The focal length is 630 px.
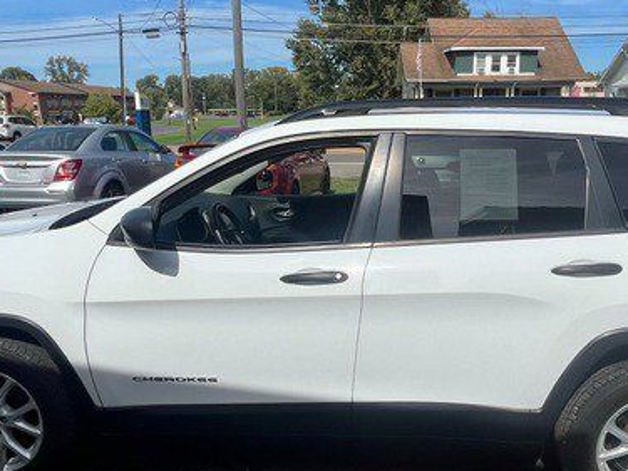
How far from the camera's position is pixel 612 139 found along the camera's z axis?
2656 mm

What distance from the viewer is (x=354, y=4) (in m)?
57.5

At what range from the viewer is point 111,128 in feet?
36.8

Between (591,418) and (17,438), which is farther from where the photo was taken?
(17,438)

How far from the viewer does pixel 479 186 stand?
2.80 m

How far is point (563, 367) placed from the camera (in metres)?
2.57

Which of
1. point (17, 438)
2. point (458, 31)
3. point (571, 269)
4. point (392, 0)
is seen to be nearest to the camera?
point (571, 269)

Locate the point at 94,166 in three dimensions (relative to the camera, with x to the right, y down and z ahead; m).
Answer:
(-3.40, -1.06, 10.22)

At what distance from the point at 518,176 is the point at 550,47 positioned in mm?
45262

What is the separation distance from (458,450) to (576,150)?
172cm

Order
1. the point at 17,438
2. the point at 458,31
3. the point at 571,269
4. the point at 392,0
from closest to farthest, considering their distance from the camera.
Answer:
the point at 571,269 → the point at 17,438 → the point at 458,31 → the point at 392,0

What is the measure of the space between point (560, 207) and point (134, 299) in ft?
6.13

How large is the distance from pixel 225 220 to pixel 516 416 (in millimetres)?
1821

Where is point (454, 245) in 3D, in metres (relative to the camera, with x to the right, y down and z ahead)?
(0.59, 0.04, 2.62)

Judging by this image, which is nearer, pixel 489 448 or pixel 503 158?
pixel 503 158

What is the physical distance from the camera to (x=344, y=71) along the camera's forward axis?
5732 cm

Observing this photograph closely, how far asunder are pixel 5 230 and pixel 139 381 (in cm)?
105

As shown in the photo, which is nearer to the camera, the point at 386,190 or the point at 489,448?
the point at 386,190

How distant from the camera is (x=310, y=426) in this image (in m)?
2.79

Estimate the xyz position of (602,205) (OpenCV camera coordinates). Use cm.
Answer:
(121, -13, 259)

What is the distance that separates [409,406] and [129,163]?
9.32 meters

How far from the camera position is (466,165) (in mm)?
2833

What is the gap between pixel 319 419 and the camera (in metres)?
2.77
